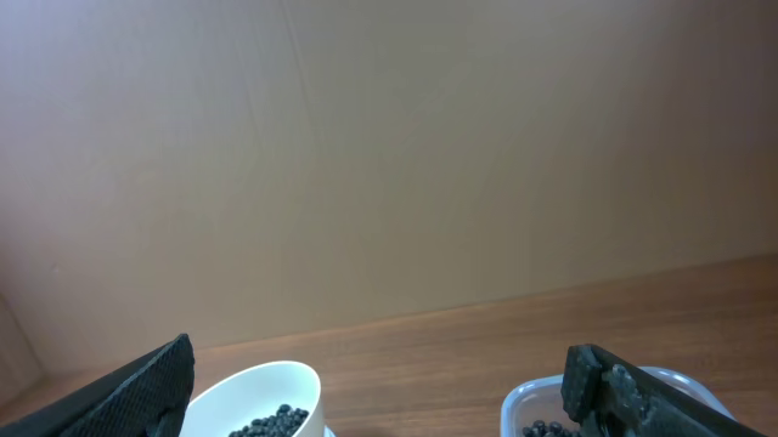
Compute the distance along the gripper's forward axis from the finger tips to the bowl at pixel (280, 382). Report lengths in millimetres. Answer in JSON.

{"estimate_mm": 267}

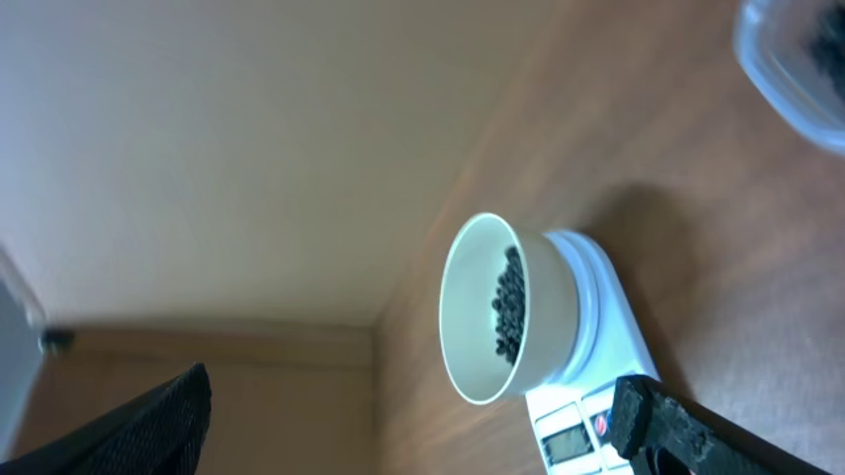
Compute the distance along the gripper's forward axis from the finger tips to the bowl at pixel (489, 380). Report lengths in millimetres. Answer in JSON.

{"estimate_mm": 236}

